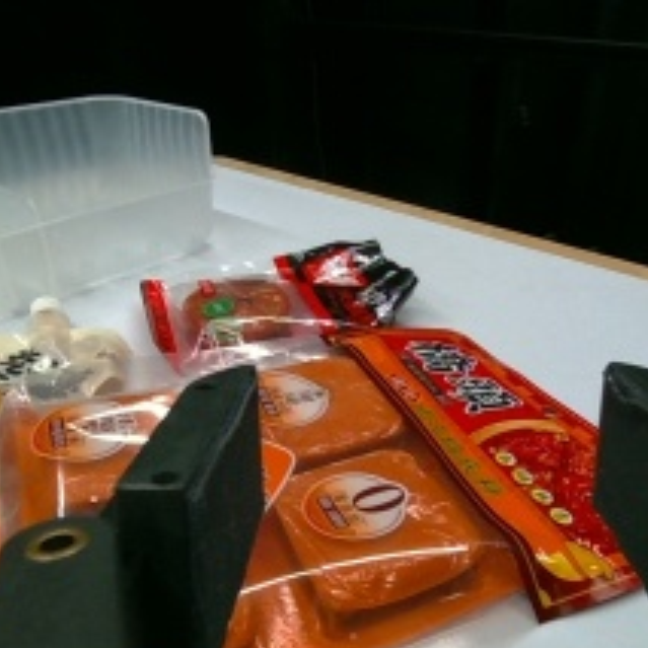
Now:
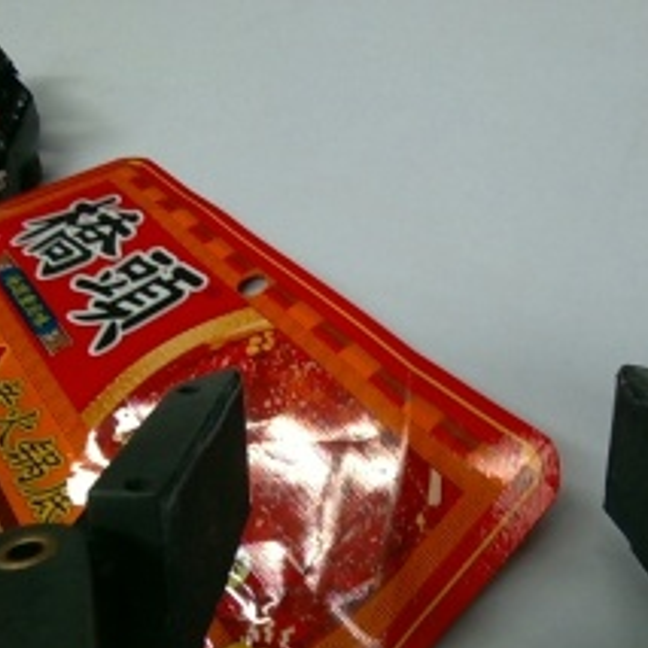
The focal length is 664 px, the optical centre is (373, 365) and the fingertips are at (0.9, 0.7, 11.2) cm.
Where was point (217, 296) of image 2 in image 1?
[530, 410]
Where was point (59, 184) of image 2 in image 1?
[421, 329]
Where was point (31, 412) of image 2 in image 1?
[443, 426]
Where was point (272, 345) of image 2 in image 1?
[568, 439]
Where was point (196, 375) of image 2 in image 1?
[529, 439]
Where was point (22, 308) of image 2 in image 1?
[422, 380]
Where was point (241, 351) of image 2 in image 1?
[551, 437]
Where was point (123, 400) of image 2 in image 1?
[489, 438]
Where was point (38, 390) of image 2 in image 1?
[442, 418]
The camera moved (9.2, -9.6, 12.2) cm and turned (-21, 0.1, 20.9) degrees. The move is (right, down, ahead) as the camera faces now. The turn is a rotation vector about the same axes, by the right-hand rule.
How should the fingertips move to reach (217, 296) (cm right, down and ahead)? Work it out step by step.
In image 1: (530, 410)
Lens distortion: small
Corrected for the turn = (530, 410) rotated by (21, -0.1, -20.9) degrees = (498, 102)
Shift in x = 498 - 217 = 281 px
Pixels from centre = 498 - 373 = 125 px
Depth = (focal length · move right - pixels from centre · move ahead) / shift = (664 · 9.2 - 125 · 12.2) / 281 = (6108.8 - 1525) / 281 = 4583.8 / 281 = 16.3 cm
Right of the camera = (x - centre x) · depth / focal length = (217 - 373) · 16.3 / 664 = -3.8 cm
Down from the camera = (y - centre y) · depth / focal length = (296 - 365) · 16.3 / 664 = -1.7 cm
From the fingertips = (right, down, depth) - fingertips = (-3.8, -1.7, 16.3) - (0.9, 0.7, 11.2) = (-4.7, -2.4, 5.1) cm
Between the fingers? no
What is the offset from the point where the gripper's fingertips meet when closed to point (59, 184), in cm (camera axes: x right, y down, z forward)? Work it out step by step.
In image 1: (421, 329)
Lens distortion: small
Corrected for the turn = (421, 329) rotated by (21, -0.1, -20.9) degrees = (360, 57)
Shift in x = 360 - 59 = 301 px
Pixels from centre = 360 - 373 = -13 px
Depth = (focal length · move right - pixels from centre · move ahead) / shift = (664 · 9.2 - (-13) · 12.2) / 301 = (6108.8 - (-158.6)) / 301 = 6267.4 / 301 = 20.8 cm
Right of the camera = (x - centre x) · depth / focal length = (59 - 373) · 20.8 / 664 = -9.8 cm
Down from the camera = (y - centre y) · depth / focal length = (184 - 365) · 20.8 / 664 = -5.7 cm
From the fingertips = (right, down, depth) - fingertips = (-9.8, -5.7, 20.8) - (0.9, 0.7, 11.2) = (-10.7, -6.4, 9.6) cm
Between the fingers? no
